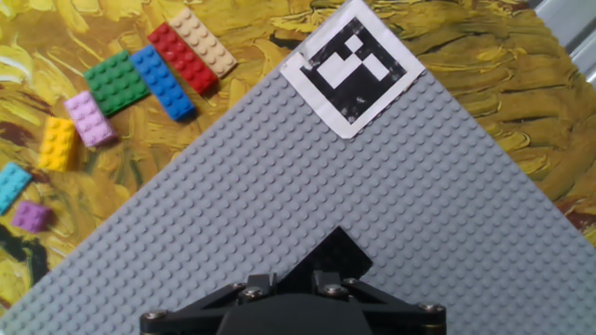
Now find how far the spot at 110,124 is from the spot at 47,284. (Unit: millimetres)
109
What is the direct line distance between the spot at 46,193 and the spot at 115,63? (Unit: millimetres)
95
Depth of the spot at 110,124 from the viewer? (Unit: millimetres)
272
